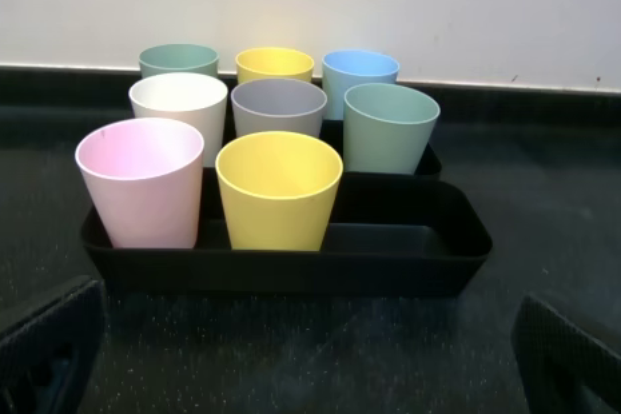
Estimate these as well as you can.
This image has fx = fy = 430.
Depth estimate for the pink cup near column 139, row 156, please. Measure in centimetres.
Close to 28.3 cm.
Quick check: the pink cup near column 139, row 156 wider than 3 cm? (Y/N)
Y.
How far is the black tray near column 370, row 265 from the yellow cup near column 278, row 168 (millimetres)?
approx 87 mm
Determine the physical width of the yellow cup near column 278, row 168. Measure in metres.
0.066 m or so.
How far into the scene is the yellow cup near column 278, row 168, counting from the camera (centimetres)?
Roughly 29.2 cm.
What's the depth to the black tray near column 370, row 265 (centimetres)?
It's roughly 26.0 cm from the lens.
